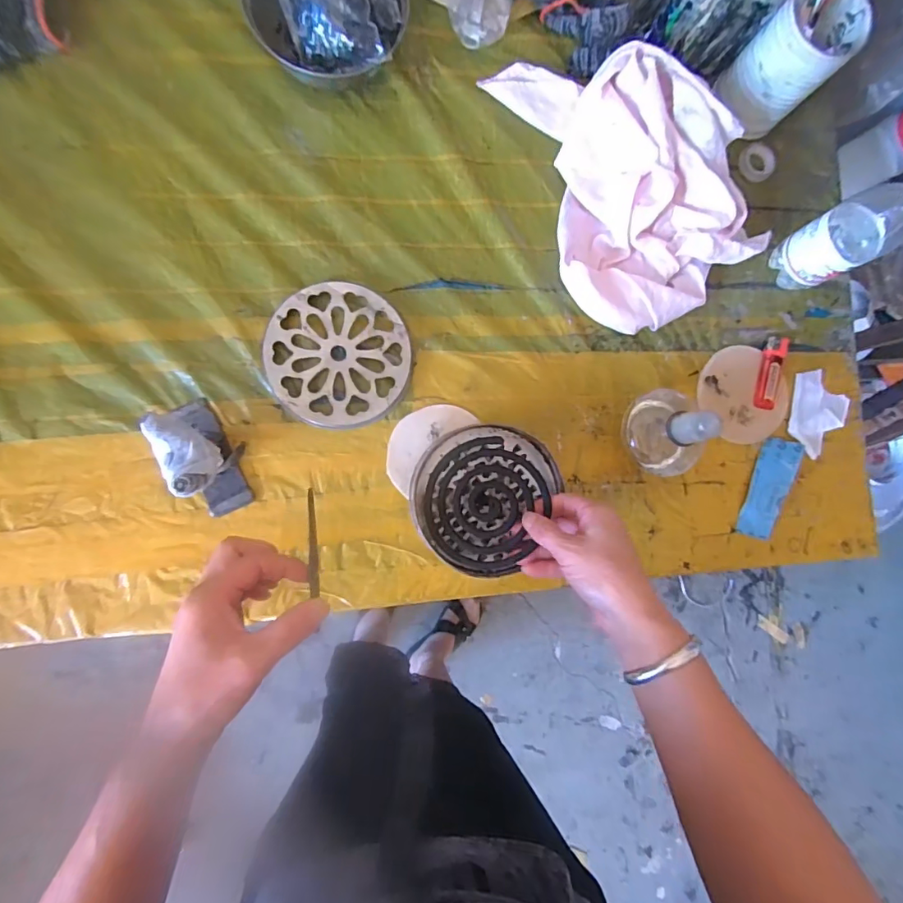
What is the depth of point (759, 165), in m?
0.56
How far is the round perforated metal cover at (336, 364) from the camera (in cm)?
48.5
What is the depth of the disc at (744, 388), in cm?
54.4
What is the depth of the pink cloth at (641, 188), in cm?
50.0
